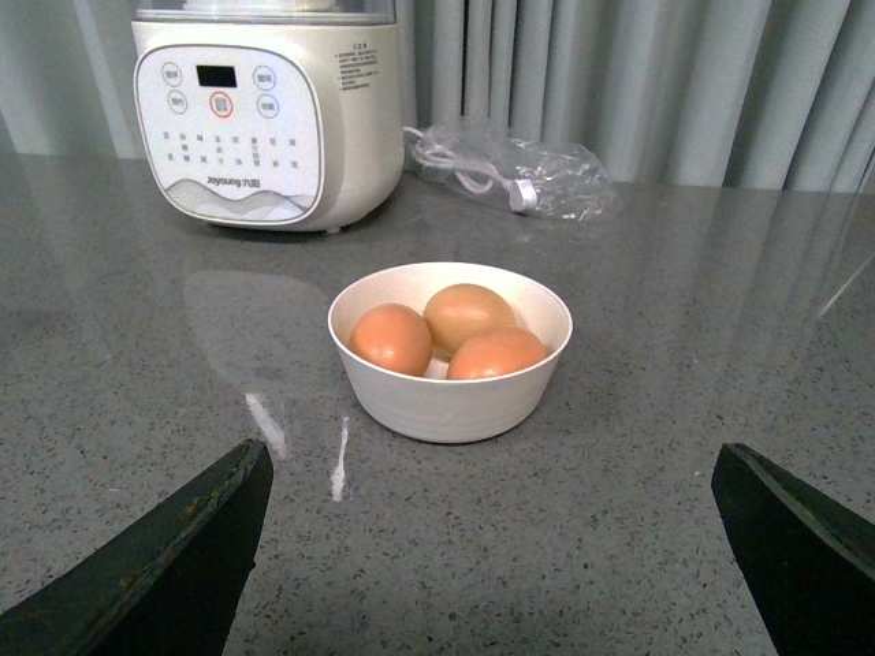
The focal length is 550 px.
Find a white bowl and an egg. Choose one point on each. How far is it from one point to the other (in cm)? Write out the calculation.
White bowl: at (451, 390), depth ≈ 22.0 cm
Egg: at (393, 338), depth ≈ 26.0 cm
Difference across the image ≈ 3.4 cm
Depth difference = 26.0 - 22.0 = 4.0 cm
Total distance = √(difference across the image² + depth difference²) = √(3.4² + 4.0²) = 5.2 cm
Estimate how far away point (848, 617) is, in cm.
7.1
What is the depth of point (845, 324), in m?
0.360
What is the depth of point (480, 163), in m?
0.602
